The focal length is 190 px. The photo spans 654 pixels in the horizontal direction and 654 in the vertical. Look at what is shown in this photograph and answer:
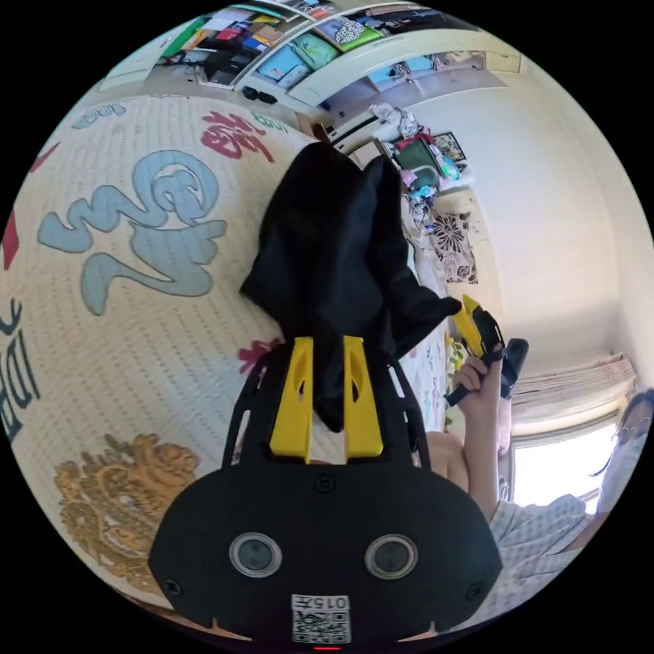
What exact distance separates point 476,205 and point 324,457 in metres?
2.409

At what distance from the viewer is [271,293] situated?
175 millimetres

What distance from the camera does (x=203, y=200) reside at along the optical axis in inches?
5.49

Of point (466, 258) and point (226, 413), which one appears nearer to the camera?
point (226, 413)

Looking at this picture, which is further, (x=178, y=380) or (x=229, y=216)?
(x=229, y=216)

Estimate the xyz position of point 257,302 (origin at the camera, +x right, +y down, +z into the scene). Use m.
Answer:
(-0.070, -0.030, 0.176)

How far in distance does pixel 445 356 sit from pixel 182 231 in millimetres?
1517

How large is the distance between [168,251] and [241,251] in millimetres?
73

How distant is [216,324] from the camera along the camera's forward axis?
0.473 ft

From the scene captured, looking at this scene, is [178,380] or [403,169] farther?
[403,169]

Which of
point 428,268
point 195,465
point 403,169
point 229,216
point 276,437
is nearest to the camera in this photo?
point 276,437

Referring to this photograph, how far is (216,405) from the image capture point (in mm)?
132

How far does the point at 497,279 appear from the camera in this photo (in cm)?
158.8

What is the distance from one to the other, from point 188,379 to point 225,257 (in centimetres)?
11.3

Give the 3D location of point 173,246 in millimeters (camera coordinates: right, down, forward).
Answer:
(-131, -73, 119)

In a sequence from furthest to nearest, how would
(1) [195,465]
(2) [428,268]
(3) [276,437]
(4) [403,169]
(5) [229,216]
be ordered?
(4) [403,169] > (2) [428,268] > (5) [229,216] > (1) [195,465] > (3) [276,437]

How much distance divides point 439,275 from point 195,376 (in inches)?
62.22

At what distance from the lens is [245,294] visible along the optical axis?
170 millimetres

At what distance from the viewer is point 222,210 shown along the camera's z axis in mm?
156

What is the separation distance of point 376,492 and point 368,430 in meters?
0.025

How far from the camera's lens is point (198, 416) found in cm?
11.9

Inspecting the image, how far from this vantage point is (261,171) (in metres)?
0.201

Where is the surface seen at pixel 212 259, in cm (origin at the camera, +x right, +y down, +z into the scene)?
(-10.6, -6.6, 14.7)
